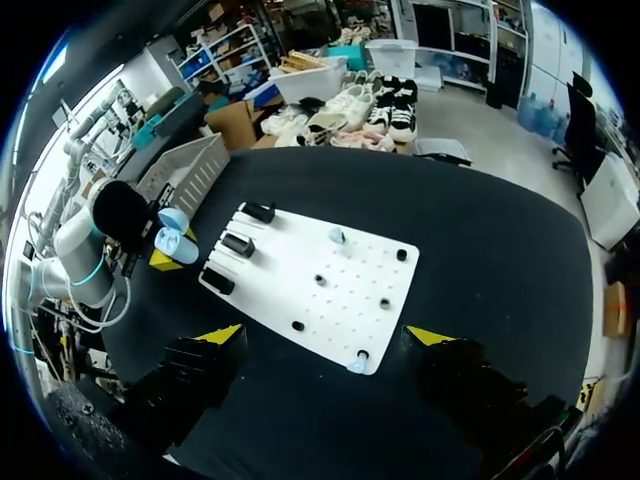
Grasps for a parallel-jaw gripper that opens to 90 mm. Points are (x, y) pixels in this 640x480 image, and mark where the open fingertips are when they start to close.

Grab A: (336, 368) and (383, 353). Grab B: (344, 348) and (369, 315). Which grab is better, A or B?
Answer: A

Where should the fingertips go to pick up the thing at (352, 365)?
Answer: [[344, 352], [377, 366]]

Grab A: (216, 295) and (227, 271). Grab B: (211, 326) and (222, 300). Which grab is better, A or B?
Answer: A

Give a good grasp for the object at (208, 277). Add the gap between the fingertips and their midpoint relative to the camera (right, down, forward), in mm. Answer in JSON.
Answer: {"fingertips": [[214, 295], [227, 270]], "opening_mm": 43, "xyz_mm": [-153, 47, 284]}

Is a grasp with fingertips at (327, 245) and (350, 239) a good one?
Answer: Yes

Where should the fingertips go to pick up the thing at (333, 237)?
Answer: [[326, 248], [352, 238]]

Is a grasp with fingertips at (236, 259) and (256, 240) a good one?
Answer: Yes

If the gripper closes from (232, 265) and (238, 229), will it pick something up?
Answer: Yes

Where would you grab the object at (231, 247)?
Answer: [[236, 265], [249, 232]]

